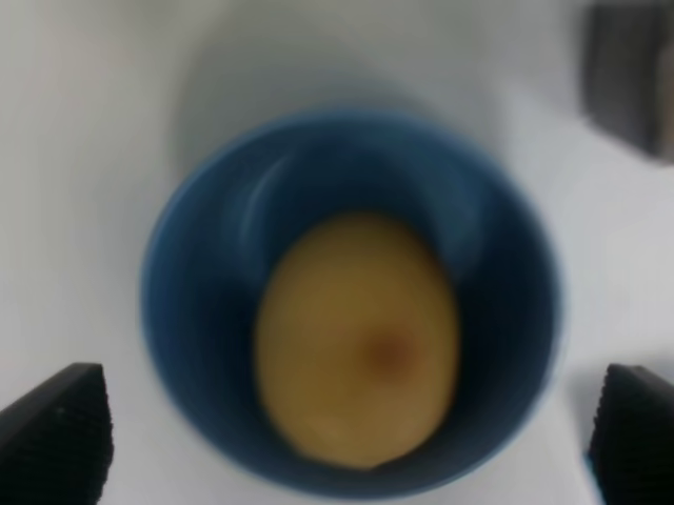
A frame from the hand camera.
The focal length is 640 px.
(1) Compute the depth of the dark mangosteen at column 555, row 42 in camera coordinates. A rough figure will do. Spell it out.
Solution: not found
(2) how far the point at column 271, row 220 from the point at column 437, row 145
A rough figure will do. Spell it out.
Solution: sixty millimetres
